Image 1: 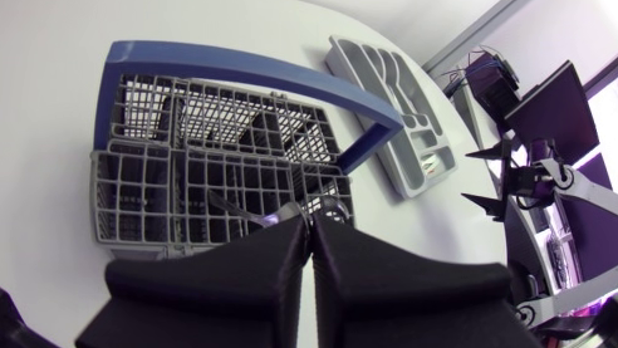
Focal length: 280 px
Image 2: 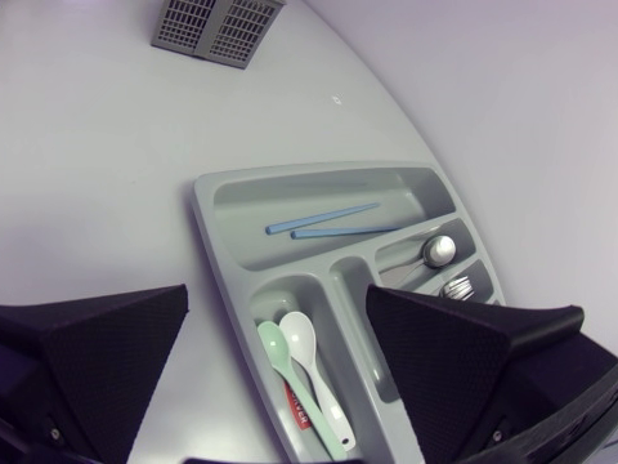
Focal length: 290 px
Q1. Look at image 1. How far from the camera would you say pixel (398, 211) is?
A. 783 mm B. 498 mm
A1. B

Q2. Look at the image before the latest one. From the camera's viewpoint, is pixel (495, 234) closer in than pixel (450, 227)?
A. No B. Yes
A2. A

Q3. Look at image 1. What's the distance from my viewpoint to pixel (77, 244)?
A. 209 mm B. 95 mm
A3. A

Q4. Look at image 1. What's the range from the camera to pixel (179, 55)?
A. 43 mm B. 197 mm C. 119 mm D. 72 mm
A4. C

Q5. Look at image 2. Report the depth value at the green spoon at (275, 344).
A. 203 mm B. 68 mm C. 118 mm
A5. A

